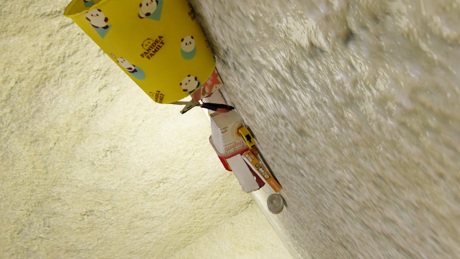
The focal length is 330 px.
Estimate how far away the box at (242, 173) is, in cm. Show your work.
Opposite edges: (235, 155), (256, 190)
Actual span across the line of sight ≈ 14.3 cm
Span in the image = sqrt((256 - 235)^2 + (190 - 155)^2) = 41 px
Distance = focal length * actual span / span in the image = 330 * 14.3 / 41 = 115.1 cm
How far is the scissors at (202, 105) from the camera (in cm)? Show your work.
Opposite edges: (169, 103), (234, 109)
Actual span across the line of sight ≈ 18.4 cm
Span in the image = sqrt((234 - 169)^2 + (109 - 103)^2) = 65 px
Distance = focal length * actual span / span in the image = 330 * 18.4 / 65 = 93.4 cm
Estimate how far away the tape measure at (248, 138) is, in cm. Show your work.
Opposite edges: (241, 127), (253, 146)
Actual span across the line of sight ≈ 6.4 cm
Span in the image = sqrt((253 - 241)^2 + (146 - 127)^2) = 22 px
Distance = focal length * actual span / span in the image = 330 * 6.4 / 22 = 96.0 cm
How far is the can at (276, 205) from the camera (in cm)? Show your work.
Opposite edges: (275, 193), (275, 214)
Actual span across the line of sight ≈ 7.3 cm
Span in the image = 214 - 193 = 21 px
Distance = focal length * actual span / span in the image = 330 * 7.3 / 21 = 114.7 cm
